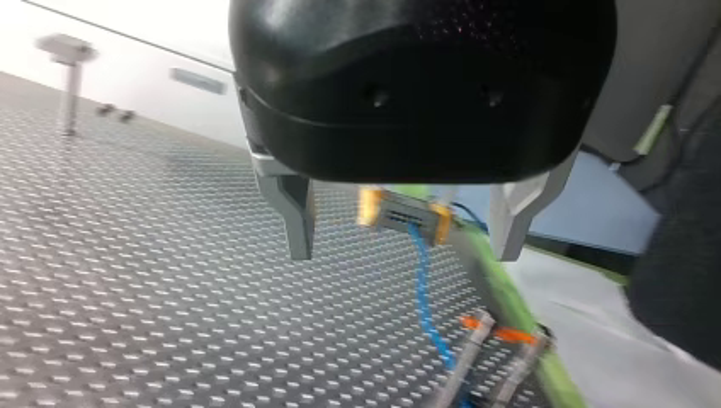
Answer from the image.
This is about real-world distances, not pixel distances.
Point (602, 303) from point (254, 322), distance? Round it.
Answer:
60 cm
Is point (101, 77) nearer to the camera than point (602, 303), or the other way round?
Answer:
Point (602, 303)
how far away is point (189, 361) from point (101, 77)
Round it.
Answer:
103 cm
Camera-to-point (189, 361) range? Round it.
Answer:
36 cm
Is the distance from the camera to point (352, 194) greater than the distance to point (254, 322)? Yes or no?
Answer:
Yes
